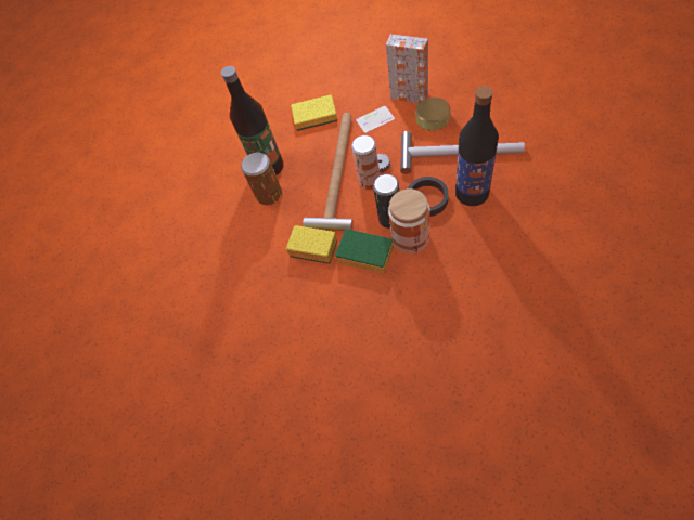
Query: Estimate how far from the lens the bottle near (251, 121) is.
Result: Roughly 111.2 cm from the viewpoint.
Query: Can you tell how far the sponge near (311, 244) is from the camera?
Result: Close to 112.2 cm.
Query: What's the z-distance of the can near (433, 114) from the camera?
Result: The camera is 125.4 cm from the can near (433, 114).
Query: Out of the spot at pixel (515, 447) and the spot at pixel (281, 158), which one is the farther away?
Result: The spot at pixel (281, 158), it's more distant.
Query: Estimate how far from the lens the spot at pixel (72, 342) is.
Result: Roughly 113.2 cm.
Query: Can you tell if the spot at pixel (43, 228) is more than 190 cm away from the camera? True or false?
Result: false
